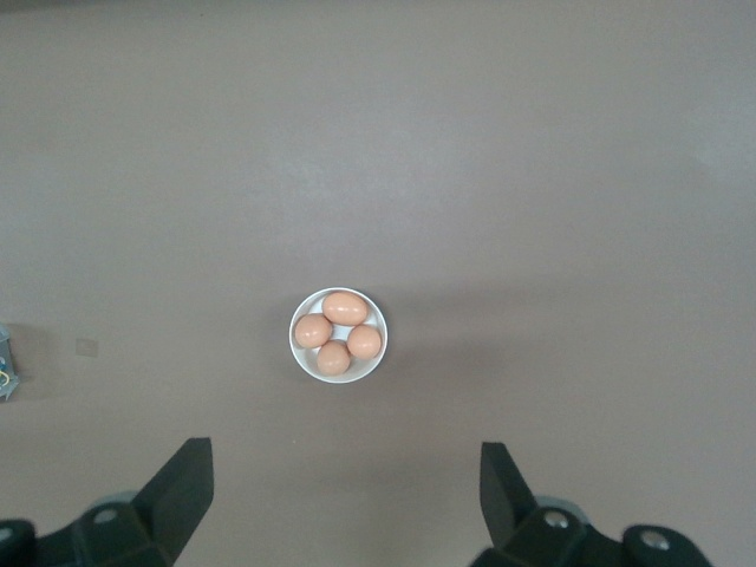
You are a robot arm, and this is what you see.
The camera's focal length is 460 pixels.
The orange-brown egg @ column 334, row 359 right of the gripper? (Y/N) N.
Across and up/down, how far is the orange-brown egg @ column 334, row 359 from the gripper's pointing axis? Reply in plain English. It's 4.1 centimetres to the left and 7.4 centimetres down in the gripper's frame.
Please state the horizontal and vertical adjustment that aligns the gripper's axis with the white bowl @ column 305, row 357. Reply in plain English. To line the gripper up with the white bowl @ column 305, row 357 in its own frame, it should move 7.9 centimetres to the left and 7.6 centimetres down.
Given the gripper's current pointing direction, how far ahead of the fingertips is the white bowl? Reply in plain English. 39.8 centimetres from the fingertips.
